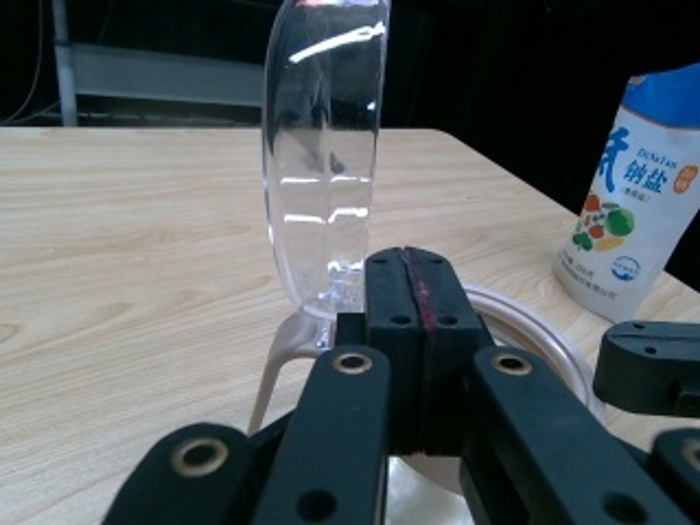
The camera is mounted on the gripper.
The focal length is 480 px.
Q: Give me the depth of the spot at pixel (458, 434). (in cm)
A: 8.1 centimeters.
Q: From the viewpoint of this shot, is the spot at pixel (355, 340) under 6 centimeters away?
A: No.
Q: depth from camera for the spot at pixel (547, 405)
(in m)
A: 0.061 meters.
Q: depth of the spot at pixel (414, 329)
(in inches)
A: 3.2 inches.
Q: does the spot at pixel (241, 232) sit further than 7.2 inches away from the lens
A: Yes.
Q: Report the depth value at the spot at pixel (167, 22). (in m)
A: 1.418 meters.
